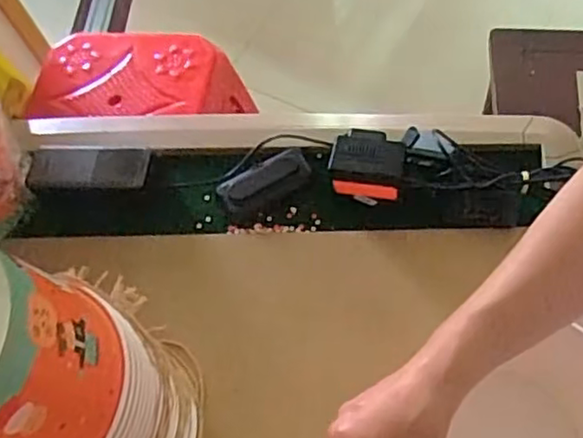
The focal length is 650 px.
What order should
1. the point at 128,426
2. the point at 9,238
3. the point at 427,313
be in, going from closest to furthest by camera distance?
the point at 128,426
the point at 427,313
the point at 9,238

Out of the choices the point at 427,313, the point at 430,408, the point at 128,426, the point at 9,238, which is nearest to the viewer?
the point at 430,408

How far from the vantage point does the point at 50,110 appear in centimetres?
108.1

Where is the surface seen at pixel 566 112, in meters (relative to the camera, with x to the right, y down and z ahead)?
(0.522, -0.201, 1.172)

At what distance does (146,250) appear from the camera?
69.8 centimetres

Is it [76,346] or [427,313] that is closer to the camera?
[76,346]

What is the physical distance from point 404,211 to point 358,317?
0.385 feet

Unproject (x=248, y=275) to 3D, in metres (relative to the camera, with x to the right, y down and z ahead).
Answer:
(-0.042, 0.056, 0.680)

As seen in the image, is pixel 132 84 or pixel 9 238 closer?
pixel 9 238

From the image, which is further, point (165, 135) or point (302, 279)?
point (165, 135)

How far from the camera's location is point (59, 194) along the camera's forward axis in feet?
2.400

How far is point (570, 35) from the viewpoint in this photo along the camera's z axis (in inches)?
44.66

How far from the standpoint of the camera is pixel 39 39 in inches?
58.03

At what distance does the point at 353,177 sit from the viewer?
65.9cm

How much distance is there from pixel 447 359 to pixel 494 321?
0.037 meters

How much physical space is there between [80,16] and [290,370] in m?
1.932

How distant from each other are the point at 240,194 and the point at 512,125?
318mm

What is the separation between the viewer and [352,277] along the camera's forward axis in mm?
673

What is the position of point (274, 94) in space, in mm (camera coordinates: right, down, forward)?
(-43, -343, 1779)

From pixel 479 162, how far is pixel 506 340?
30.9cm

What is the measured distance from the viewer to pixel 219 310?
26.37 inches

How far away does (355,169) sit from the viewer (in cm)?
65.3

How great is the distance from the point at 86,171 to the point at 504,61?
785 millimetres
